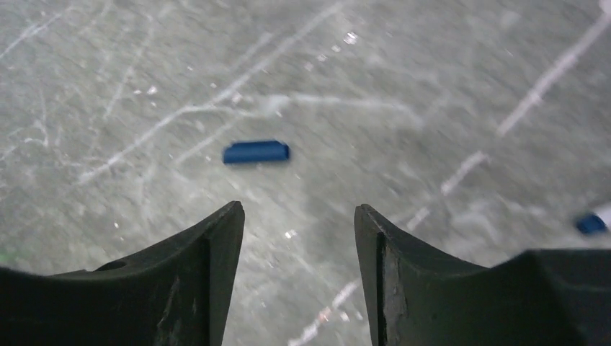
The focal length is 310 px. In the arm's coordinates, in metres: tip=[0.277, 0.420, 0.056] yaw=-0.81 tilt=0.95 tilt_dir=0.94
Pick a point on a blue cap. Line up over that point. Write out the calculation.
Blue cap: pixel (256, 153)
Spot straight below the gripper: (320, 206)
Gap right in the picture: about -0.038 m
Gap up in the picture: about 0.033 m
Picture right, in the arm's axes = (cos(yaw), sin(yaw)) = (cos(-0.81), sin(-0.81)) = (0.689, -0.724)
Picture up, in the arm's axes = (-sin(yaw), cos(yaw)) = (0.724, 0.689)
Move = gap right * picture right + gap up * picture up = -0.038 * (0.689, -0.724) + 0.033 * (0.724, 0.689) = (-0.002, 0.050) m
Target = tip + move = (0.277, 0.420) + (-0.002, 0.050) = (0.275, 0.470) m
Length of the move = sqrt((-0.002)^2 + 0.050^2) = 0.050 m
Already lined up (within 0.02 m)? 0.050 >= 0.02, so no
